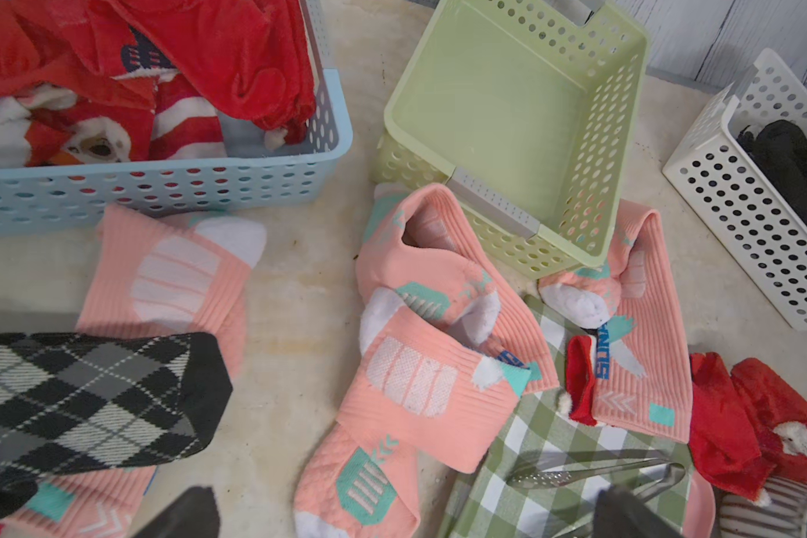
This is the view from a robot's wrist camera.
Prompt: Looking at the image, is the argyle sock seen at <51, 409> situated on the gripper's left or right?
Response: My answer: left.

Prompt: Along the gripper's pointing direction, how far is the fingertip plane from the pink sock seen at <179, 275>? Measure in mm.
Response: 155 millimetres more.

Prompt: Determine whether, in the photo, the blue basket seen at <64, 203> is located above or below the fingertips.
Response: The blue basket seen at <64, 203> appears above the fingertips in the photo.

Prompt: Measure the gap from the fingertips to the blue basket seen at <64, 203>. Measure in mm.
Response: 266 millimetres.

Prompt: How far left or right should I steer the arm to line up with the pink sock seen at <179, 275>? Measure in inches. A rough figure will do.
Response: 5 inches to the left, roughly.

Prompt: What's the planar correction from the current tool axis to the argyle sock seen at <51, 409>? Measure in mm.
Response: You'd move 192 millimetres to the left and 72 millimetres down.

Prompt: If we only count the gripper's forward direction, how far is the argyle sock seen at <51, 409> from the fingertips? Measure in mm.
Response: I'd say 102 millimetres.

